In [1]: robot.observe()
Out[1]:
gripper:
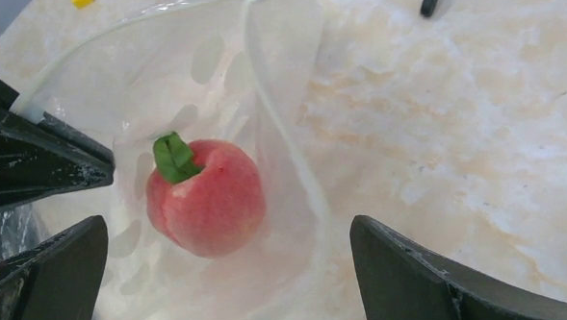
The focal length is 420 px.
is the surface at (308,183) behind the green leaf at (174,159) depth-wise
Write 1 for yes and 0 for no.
1
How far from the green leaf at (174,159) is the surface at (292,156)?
The surface at (292,156) and the green leaf at (174,159) sit about 0.130 m from each other.
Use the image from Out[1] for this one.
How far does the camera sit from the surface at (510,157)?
From the lens, the surface at (510,157) is about 0.292 m away.
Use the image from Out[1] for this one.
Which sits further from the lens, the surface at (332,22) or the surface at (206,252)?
Between the surface at (332,22) and the surface at (206,252), the one that lies farther from the camera is the surface at (332,22).
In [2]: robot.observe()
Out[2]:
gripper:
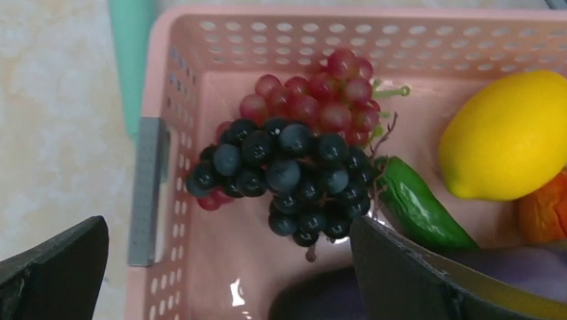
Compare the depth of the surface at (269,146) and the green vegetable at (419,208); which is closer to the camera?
When the surface at (269,146) and the green vegetable at (419,208) are compared by distance to the camera, the closer is the surface at (269,146).
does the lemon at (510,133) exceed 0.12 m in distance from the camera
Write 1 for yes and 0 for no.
1
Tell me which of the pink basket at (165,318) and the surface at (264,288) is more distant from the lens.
From the camera's viewpoint, the farther of the pink basket at (165,318) and the surface at (264,288) is the surface at (264,288).
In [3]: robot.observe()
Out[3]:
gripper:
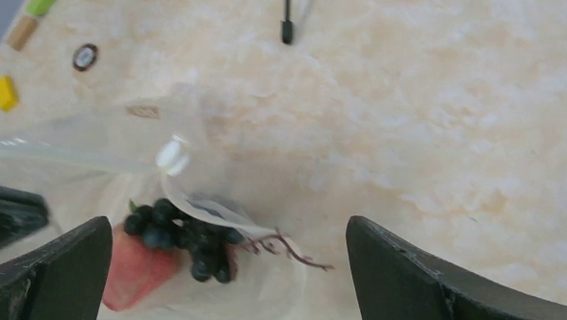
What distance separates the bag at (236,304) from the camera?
From the lens, the bag at (236,304) is about 0.355 m away.
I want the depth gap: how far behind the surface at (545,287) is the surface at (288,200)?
Relative to the surface at (545,287), the surface at (288,200) is further back by 0.075 m.
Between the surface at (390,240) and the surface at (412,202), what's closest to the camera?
From the camera's viewpoint, the closer of the surface at (390,240) and the surface at (412,202) is the surface at (390,240).
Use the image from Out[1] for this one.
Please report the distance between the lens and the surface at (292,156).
The photo places the surface at (292,156) at a depth of 0.331 m.
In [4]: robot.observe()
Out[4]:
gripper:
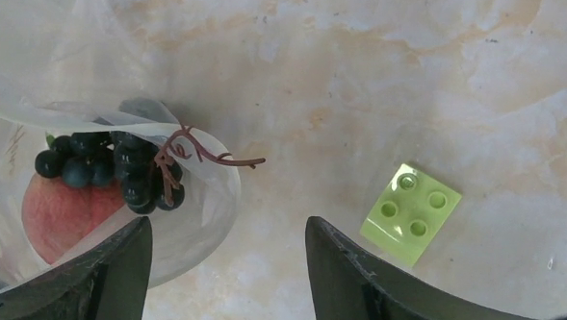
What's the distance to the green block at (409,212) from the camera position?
The estimated depth of the green block at (409,212) from the camera is 0.212 m.
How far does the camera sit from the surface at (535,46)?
The estimated depth of the surface at (535,46) from the camera is 0.210 m.
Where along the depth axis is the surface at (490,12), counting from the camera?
Looking through the camera, the surface at (490,12) is about 0.218 m away.
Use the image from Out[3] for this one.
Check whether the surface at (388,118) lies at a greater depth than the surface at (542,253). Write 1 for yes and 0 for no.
1
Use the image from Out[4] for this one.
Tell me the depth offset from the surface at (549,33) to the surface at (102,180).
Along the optical axis, the surface at (102,180) lies beyond the surface at (549,33) by 0.048 m.
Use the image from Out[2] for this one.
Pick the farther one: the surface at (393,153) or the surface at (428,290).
Of the surface at (393,153) and the surface at (428,290), the more distant from the viewpoint is the surface at (393,153).
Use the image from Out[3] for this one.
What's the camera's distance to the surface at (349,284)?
The estimated depth of the surface at (349,284) from the camera is 0.333 m.
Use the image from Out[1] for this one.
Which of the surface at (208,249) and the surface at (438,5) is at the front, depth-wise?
In the comparison between the surface at (208,249) and the surface at (438,5), the closer to the camera is the surface at (208,249).
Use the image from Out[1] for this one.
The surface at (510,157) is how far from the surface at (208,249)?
As the crow flies, the surface at (208,249) to the surface at (510,157) is 0.208 m.
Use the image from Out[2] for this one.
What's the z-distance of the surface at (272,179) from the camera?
The range from the camera to the surface at (272,179) is 0.216 m.
